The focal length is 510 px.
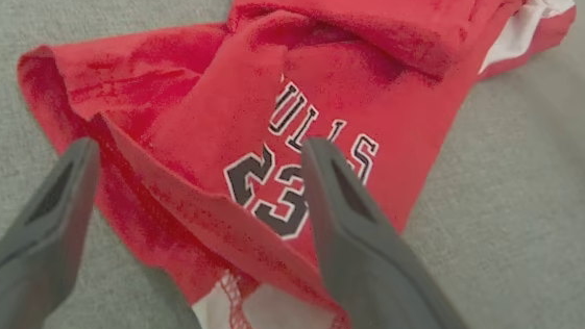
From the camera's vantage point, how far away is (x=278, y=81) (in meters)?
0.19

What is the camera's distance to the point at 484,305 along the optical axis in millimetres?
202

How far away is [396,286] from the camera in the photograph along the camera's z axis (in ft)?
0.25

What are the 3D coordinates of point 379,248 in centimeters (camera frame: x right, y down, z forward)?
(1.3, 1.3, 8.0)

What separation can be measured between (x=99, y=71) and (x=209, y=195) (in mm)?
58

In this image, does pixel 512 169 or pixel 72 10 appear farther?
pixel 512 169

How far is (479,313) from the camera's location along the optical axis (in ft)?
0.65

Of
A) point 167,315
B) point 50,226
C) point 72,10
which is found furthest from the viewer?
point 72,10

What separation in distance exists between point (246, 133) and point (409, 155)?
0.244ft

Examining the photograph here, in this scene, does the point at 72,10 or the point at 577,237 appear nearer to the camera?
the point at 72,10

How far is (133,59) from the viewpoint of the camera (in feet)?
0.56

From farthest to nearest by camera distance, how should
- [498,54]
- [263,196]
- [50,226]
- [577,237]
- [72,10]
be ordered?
[498,54] → [577,237] → [72,10] → [263,196] → [50,226]

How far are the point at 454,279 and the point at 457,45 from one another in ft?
0.33

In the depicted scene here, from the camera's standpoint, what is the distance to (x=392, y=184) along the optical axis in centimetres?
20.3

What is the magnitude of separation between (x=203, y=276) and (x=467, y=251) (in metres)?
0.11

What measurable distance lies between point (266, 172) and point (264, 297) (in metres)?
0.04

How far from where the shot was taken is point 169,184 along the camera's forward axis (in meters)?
0.14

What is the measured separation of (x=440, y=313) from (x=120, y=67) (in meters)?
0.13

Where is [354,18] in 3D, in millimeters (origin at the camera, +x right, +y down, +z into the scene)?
(25, -62, 216)

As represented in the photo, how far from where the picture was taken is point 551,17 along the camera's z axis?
0.32 meters

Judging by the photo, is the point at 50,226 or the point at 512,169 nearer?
the point at 50,226

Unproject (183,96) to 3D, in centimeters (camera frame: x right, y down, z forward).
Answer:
(-3.8, -2.4, 17.4)

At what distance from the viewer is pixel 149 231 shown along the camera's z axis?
154 millimetres
